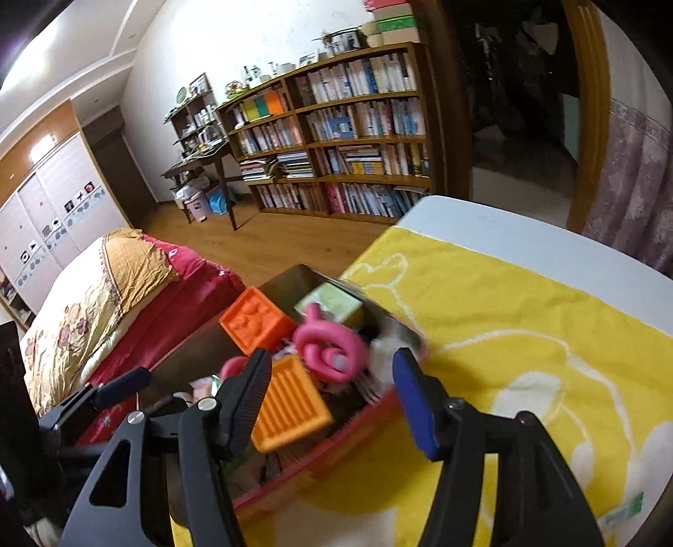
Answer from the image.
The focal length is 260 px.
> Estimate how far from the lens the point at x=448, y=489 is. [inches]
1.7 inches.
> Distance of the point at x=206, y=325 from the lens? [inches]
9.9 inches.
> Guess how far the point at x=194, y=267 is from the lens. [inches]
43.1 inches.
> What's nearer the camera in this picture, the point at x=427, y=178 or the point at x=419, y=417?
The point at x=419, y=417.
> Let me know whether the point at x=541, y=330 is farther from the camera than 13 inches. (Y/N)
N.
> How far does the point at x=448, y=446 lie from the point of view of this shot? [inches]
2.4 inches.
